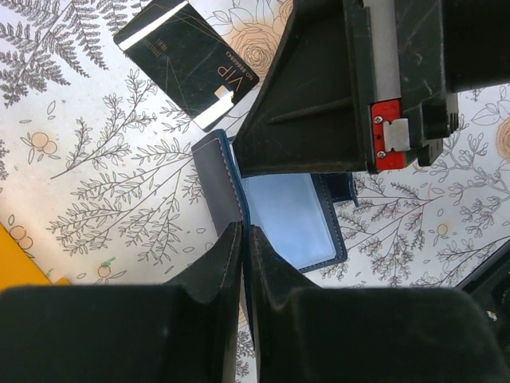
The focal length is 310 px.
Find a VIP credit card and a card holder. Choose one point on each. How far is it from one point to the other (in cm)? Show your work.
VIP credit card: at (169, 40), depth: about 20.5 cm
Card holder: at (291, 207), depth: about 20.8 cm
Difference in the image plane: about 13.7 cm
Depth difference = 20.8 - 20.5 = 0.3 cm
Total distance = sqrt(difference in the image plane^2 + depth difference^2) = sqrt(13.7^2 + 0.3^2) = 13.7 cm
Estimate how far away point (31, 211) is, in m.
0.198
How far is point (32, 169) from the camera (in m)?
0.197
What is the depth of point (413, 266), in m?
0.242
